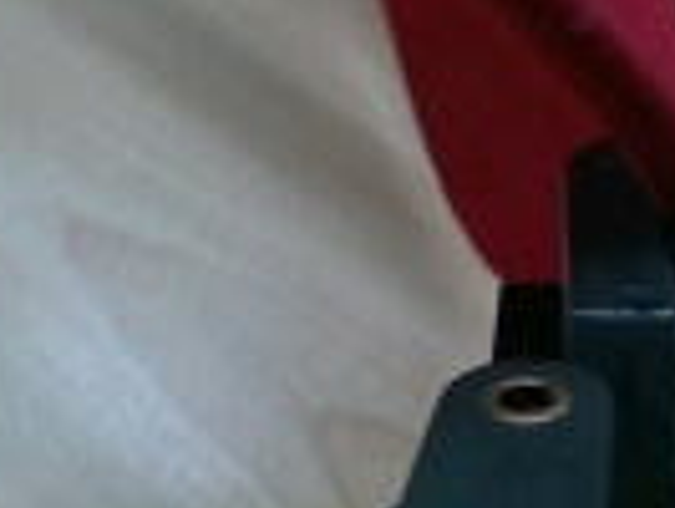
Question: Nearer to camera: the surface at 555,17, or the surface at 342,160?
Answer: The surface at 555,17 is nearer the lens.

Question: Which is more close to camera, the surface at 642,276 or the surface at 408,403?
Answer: the surface at 642,276

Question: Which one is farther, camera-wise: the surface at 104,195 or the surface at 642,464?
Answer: Farther: the surface at 104,195

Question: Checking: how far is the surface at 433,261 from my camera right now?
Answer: It's 0.188 meters away.

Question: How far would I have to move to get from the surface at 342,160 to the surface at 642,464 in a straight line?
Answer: I'd say 0.130 meters.

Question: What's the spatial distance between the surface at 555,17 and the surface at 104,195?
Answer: About 0.138 meters.

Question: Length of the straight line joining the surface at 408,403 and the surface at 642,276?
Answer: The distance is about 0.094 meters.

